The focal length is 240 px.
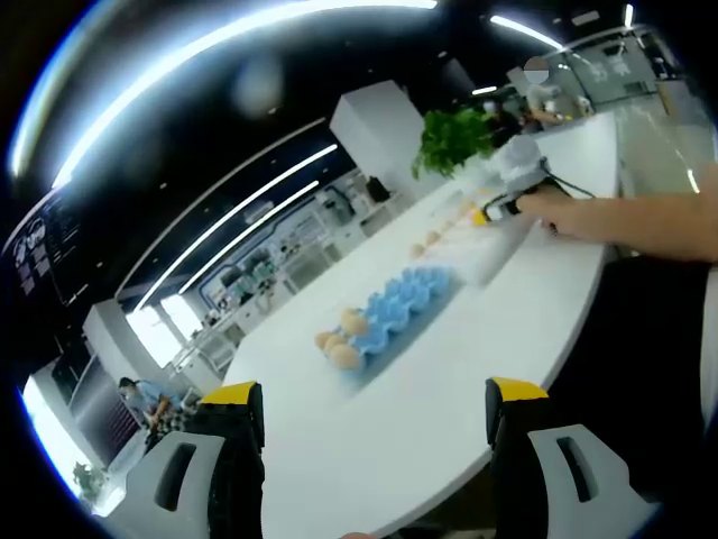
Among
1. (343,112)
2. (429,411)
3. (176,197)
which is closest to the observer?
(429,411)

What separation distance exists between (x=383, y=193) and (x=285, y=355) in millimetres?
3152

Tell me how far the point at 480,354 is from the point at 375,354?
175mm

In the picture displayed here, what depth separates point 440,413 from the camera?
7.84 inches

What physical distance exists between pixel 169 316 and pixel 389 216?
16.754 ft

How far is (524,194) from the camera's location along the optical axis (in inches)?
11.55

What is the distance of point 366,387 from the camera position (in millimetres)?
301

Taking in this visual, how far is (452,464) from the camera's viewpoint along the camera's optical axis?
142 millimetres

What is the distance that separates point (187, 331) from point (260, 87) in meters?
4.920

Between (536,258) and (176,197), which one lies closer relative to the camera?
(536,258)

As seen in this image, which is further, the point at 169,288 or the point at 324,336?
the point at 169,288

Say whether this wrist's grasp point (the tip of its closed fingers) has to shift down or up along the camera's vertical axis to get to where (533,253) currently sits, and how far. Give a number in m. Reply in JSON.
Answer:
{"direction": "up", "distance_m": 0.080}

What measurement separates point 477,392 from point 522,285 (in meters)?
0.161

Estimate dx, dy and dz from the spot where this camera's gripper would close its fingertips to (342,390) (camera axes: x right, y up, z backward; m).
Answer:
(-0.039, -0.125, -0.199)

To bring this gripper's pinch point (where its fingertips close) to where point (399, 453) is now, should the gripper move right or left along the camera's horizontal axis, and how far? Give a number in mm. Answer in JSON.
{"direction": "right", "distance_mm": 31}

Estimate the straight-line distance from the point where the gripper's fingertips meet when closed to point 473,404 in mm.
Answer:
139

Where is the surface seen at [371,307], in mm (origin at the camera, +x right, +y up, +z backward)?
(3, -62, -426)

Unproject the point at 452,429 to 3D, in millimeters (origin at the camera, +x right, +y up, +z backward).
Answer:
(75, -144, -175)

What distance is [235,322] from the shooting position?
8.626 ft

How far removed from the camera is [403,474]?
0.156 meters

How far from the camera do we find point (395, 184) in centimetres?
359.6

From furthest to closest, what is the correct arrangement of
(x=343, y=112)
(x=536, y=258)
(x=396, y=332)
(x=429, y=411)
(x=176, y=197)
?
(x=343, y=112) > (x=176, y=197) > (x=396, y=332) > (x=536, y=258) > (x=429, y=411)

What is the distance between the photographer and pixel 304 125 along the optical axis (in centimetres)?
344.7

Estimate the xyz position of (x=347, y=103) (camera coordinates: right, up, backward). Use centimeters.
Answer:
(-35.7, 258.9, -299.4)

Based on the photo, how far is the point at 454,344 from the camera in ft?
0.899

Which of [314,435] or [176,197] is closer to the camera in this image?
[314,435]

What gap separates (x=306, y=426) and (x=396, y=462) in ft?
0.561
